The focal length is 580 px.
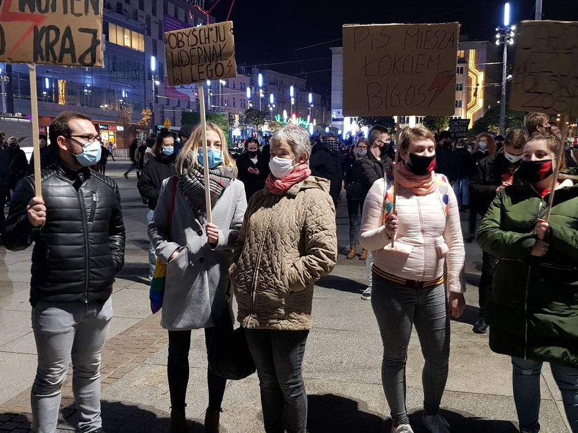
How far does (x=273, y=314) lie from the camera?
3.22 meters

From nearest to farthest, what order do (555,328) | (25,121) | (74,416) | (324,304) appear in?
(555,328) → (74,416) → (324,304) → (25,121)

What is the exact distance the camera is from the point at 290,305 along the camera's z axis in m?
3.24

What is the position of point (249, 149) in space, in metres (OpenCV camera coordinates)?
(-0.65, -1.13, 9.76)

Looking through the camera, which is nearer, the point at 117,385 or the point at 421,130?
the point at 421,130

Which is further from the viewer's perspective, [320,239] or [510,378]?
[510,378]

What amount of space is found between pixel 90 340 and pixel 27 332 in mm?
2812

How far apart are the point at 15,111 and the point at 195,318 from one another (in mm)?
54532

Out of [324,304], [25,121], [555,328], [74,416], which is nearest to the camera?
[555,328]

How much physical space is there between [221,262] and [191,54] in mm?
1394

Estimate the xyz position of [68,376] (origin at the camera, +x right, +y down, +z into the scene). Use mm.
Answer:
(-1810, 1325, 4865)

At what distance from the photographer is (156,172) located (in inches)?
292

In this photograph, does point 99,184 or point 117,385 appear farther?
point 117,385

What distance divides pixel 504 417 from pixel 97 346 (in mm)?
2787

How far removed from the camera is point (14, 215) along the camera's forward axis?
3427 millimetres

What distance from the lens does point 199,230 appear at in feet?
12.4

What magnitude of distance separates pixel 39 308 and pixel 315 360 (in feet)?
8.21

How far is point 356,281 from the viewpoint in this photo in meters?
8.17

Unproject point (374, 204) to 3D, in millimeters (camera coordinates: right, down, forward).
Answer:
(545, -76, 3669)

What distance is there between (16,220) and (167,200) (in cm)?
89

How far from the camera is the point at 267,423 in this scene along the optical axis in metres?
3.43

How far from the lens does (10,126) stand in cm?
2077

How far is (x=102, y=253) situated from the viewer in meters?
3.59
